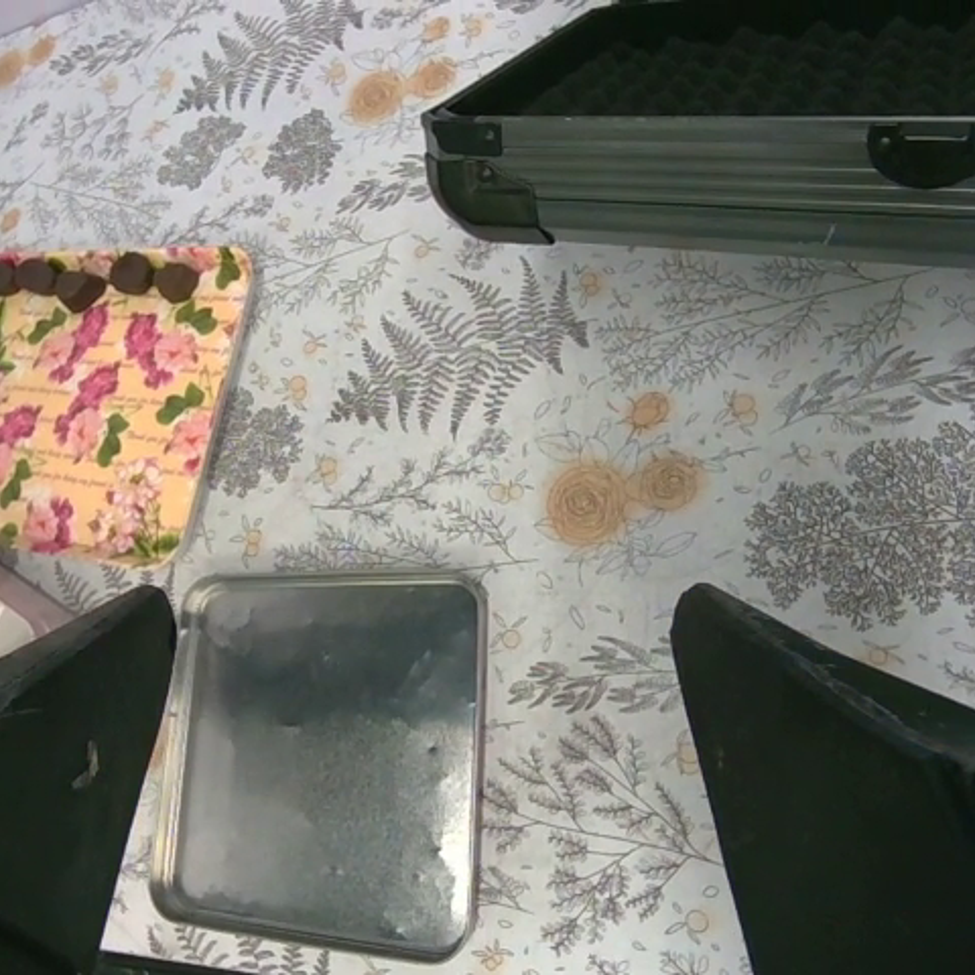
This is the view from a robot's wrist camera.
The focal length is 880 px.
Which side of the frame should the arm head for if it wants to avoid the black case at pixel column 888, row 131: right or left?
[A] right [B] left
[B]
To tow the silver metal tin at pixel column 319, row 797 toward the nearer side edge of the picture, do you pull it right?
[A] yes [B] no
[B]
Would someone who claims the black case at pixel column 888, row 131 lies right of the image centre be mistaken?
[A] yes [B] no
[B]
